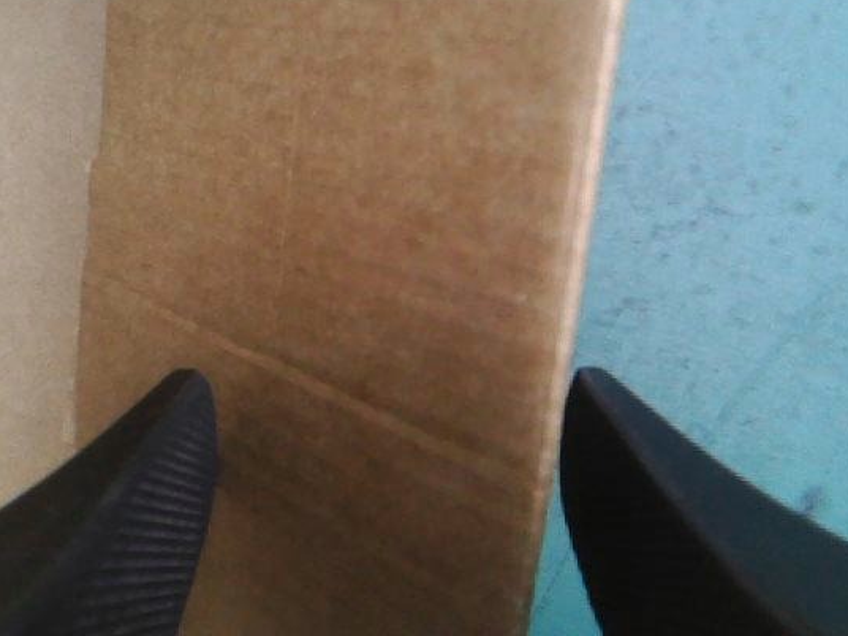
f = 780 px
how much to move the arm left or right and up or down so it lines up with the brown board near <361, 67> 0.3 centimetres left, then 5.5 centimetres up
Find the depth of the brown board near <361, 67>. 10.5 centimetres
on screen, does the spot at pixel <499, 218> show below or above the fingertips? above
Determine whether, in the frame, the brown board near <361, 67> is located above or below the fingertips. above
